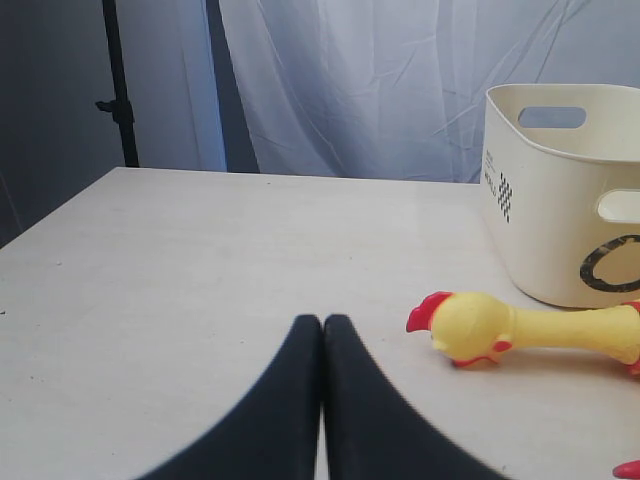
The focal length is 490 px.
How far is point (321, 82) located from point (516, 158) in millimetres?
501

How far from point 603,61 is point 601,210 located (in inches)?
17.66

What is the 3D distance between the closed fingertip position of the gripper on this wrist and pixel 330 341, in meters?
0.021

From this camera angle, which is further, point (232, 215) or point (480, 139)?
point (480, 139)

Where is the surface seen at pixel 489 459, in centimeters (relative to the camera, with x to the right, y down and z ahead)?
(10.7, 15.2, 31.3)

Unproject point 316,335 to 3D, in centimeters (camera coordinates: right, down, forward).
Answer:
(-0.1, 2.5, 10.3)

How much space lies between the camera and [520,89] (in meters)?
0.570

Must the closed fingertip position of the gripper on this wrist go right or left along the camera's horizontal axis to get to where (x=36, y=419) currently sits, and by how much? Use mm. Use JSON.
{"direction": "left", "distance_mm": 197}

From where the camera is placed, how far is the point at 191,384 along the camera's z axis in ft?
1.211

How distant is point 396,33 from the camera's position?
76.3 centimetres

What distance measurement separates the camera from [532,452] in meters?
0.316

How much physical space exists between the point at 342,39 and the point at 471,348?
1.909ft

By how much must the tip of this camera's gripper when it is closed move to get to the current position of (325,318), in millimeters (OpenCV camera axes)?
(4, 57, 312)

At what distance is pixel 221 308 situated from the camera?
1.467ft

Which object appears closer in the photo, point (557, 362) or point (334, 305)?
point (557, 362)

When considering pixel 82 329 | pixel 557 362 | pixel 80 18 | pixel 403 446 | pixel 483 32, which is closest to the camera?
pixel 403 446

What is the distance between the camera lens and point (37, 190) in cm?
117.2

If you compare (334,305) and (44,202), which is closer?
(334,305)

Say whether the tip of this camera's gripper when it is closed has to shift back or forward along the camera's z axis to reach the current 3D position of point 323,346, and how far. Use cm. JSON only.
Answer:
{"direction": "back", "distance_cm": 2.1}

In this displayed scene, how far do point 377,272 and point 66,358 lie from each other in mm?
283

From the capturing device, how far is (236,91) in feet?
3.209

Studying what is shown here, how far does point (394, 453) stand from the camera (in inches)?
2.53

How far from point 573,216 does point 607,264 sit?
53mm

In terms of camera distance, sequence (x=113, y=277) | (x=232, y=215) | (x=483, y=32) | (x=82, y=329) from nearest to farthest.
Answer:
(x=82, y=329) < (x=113, y=277) < (x=232, y=215) < (x=483, y=32)

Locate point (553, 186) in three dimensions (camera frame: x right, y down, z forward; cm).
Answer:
(18.5, -2.4, 39.1)

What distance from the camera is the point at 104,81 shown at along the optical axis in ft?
3.217

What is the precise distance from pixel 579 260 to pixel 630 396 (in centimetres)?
10.6
